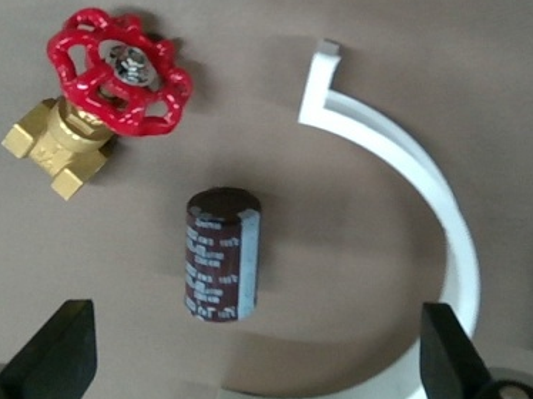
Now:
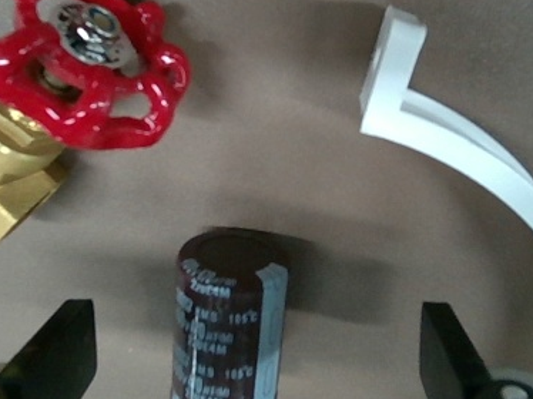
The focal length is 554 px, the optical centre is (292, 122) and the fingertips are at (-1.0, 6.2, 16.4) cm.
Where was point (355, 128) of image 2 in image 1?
[296, 119]
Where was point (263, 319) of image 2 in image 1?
[243, 244]
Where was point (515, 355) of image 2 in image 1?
[420, 273]
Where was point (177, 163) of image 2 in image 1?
[185, 143]
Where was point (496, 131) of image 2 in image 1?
[397, 118]
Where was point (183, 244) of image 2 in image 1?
[190, 197]
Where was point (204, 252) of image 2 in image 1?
[204, 202]
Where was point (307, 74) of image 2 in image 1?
[269, 83]
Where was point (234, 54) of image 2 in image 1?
[221, 71]
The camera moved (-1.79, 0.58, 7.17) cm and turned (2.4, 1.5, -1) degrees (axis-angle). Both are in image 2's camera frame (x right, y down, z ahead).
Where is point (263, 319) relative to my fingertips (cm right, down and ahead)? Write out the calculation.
In image 1: (243, 244)
Lens distortion: small
Without the rotation = (243, 244) rotated by (-2.4, -1.5, 1) degrees = (225, 268)
Parallax in y = 268 - 319 = -51 px
Pixels from centre = 268 - 122 = 146 px
Depth = (focal length * move down - pixels from centre * move ahead) / parallax = (554 * 0.58 - 146 * 7.17) / (-51) = (321.32 - 1046.82) / (-51) = -725.5 / (-51) = 14.2 cm
Right of the camera = (x - centre x) * depth / focal length = (263 - 292) * 14.2 / 554 = -0.7 cm
Down from the camera = (y - centre y) * depth / focal length = (319 - 122) * 14.2 / 554 = 5.0 cm
From the fingertips = (right, down, depth) - fingertips = (-0.7, 5.0, 14.2) - (-1.0, 6.2, 16.4) = (0.3, -1.2, -2.2) cm
Between the fingers? maybe
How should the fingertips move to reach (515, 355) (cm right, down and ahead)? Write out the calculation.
In image 1: (420, 273)
Lens distortion: small
Without the rotation = (420, 273) rotated by (-2.4, -1.5, 1) degrees = (403, 299)
Parallax in x = 403 - 515 = -112 px
Pixels from centre = 403 - 292 = 111 px
Depth = (focal length * move right - pixels from centre * move ahead) / parallax = (554 * (-1.79) - 111 * 7.17) / (-112) = (-991.66 - 795.87) / (-112) = -1787.53 / (-112) = 16.0 cm
Right of the camera = (x - centre x) * depth / focal length = (515 - 292) * 16.0 / 554 = 6.4 cm
Down from the camera = (y - centre y) * depth / focal length = (355 - 122) * 16.0 / 554 = 6.7 cm
From the fingertips = (right, down, depth) - fingertips = (6.4, 6.7, 16.0) - (-1.0, 6.2, 16.4) = (7.4, 0.5, -0.4) cm
Between the fingers? no
